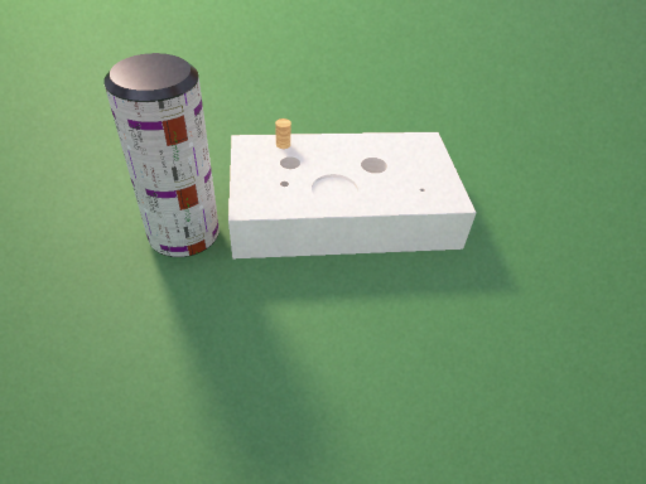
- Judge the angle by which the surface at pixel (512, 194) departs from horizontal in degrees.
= 0
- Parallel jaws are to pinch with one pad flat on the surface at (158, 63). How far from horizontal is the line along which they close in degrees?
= 90
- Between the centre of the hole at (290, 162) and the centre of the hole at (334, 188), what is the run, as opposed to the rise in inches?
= 1.8
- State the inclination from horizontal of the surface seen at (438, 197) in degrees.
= 0
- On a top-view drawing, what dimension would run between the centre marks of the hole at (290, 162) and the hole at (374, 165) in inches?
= 2.6
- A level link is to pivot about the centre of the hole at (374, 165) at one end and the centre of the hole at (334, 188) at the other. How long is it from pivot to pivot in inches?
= 1.7
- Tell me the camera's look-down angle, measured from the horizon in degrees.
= 45
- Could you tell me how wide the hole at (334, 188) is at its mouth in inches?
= 1.4
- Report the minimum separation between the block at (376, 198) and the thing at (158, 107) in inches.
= 0.4
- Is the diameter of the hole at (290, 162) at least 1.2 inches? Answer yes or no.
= no
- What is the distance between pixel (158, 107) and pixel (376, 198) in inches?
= 6.5
